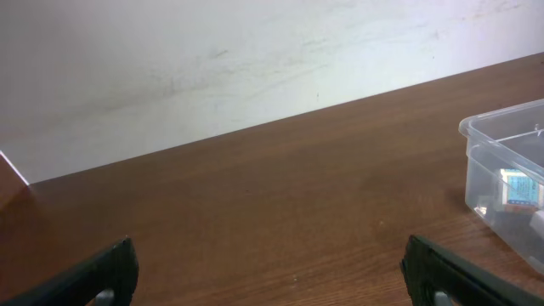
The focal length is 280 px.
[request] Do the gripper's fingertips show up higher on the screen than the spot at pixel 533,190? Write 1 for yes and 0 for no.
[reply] 0
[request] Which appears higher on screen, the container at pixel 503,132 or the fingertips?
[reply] the container at pixel 503,132
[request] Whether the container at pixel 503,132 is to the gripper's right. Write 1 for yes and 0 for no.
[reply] 1
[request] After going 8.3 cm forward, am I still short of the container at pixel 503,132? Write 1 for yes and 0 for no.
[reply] 1
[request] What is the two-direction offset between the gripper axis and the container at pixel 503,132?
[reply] 23.4 cm to the right, 3.0 cm down
